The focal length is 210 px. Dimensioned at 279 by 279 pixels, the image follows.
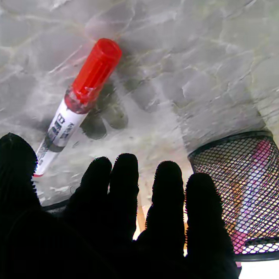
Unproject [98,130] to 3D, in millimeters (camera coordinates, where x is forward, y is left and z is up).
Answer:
(142, 28, 6)

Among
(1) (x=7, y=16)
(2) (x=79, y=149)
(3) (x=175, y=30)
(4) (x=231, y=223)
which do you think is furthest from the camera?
(4) (x=231, y=223)

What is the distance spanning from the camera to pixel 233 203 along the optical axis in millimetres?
206

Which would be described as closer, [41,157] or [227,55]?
[227,55]

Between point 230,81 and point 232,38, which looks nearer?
point 232,38

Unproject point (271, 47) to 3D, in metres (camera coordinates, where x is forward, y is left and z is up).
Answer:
(0.105, -0.059, 0.041)

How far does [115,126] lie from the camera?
0.467ft

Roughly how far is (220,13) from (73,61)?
0.057 meters

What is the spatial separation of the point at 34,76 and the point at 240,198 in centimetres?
19.7

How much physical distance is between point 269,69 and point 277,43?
0.018 metres

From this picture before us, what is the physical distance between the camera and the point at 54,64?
3.24 inches

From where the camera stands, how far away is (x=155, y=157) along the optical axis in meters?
0.220

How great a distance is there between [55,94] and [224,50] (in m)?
0.079

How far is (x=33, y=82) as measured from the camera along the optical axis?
88 mm

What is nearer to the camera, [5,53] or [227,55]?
[5,53]

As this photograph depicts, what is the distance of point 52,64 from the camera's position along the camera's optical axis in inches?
3.23

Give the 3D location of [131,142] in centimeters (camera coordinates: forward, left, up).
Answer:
(17.4, 0.7, -0.3)

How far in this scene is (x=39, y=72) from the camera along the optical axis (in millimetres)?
84

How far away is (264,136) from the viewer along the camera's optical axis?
21.0 centimetres

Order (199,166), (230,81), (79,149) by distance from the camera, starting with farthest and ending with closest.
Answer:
(199,166)
(79,149)
(230,81)

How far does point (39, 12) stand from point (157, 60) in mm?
50

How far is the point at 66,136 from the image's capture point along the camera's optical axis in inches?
4.33

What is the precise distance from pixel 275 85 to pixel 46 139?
0.140 m
